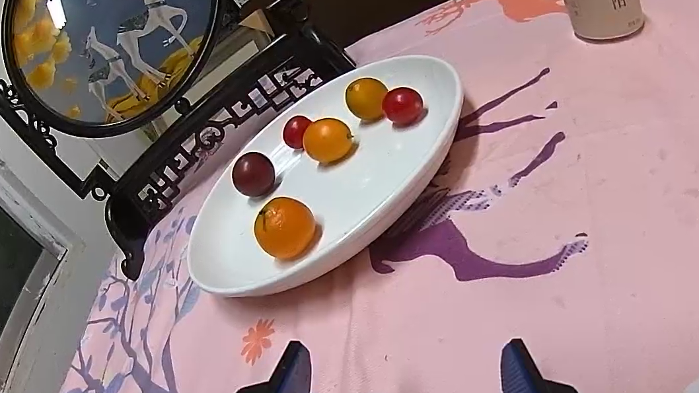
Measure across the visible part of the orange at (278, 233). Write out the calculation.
True span ≈ 4.0 cm
Endpoints: (263, 249), (306, 206)
Span in pixels = √((306 - 263)² + (249 - 206)²) = 61 px
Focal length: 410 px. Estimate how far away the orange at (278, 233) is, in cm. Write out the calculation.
Distance from the camera = focal length · true span / span in pixels = 410 · 4.0 / 61 = 26.9 cm
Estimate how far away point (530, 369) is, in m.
0.102
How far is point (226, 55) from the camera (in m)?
1.085
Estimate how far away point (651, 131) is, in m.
0.195
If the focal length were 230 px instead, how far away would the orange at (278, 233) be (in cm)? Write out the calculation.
Distance from the camera = focal length · true span / span in pixels = 230 · 4.0 / 61 = 15.1 cm
